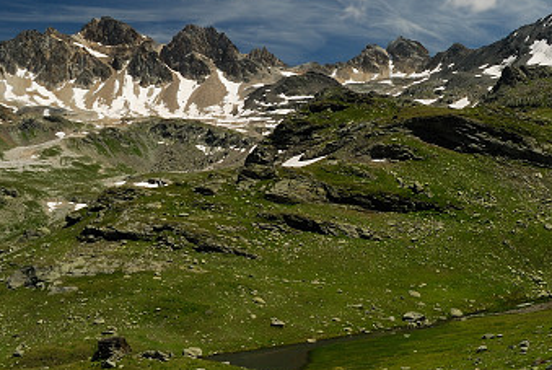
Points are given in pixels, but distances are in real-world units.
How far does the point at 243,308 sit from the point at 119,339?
25.3m

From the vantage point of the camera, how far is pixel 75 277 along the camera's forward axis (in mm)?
79451

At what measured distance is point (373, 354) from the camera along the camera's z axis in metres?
57.7

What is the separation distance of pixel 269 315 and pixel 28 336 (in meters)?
24.8

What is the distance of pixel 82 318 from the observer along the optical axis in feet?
227

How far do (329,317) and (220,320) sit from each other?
12.4 metres

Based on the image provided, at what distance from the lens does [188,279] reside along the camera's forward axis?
253ft

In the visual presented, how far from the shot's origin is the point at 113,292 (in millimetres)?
74427

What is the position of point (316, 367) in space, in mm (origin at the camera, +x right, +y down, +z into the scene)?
(3853, 16803, 55620)

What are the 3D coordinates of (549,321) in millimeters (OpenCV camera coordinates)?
(26531, 13343, 56077)

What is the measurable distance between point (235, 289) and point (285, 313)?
7634mm

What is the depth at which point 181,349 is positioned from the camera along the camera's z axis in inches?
2440

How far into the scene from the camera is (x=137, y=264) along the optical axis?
8220cm

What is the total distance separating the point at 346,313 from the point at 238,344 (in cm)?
1415

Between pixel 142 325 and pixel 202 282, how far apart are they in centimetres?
1096

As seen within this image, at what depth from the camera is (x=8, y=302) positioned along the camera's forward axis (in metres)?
75.7

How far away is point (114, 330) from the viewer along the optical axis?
218ft

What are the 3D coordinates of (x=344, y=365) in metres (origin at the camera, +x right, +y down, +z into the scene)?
(6.33, 16.56, 54.99)
